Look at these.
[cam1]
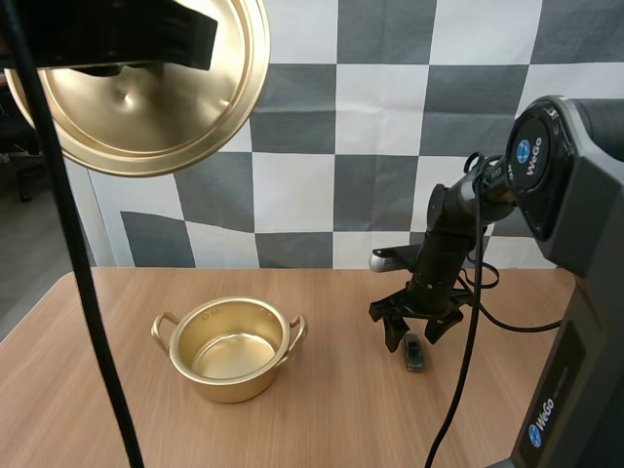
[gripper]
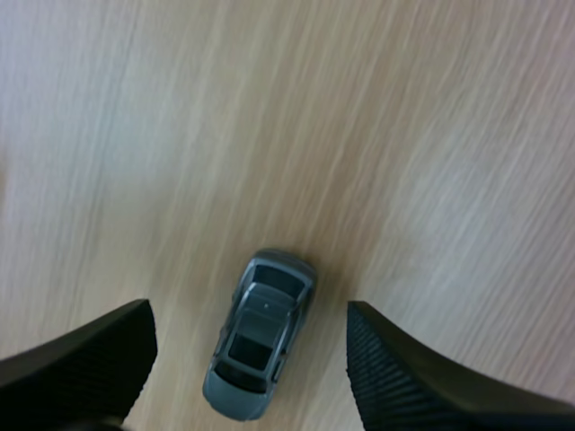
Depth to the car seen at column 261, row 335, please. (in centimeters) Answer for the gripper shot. roughly 11.7 cm
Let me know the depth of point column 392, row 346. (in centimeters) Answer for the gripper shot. roughly 8.1 cm
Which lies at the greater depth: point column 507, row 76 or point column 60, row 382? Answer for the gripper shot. point column 507, row 76
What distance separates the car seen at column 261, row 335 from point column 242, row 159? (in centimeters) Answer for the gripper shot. roughly 6.0 cm
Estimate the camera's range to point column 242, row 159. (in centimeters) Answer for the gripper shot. roughly 11.8 cm
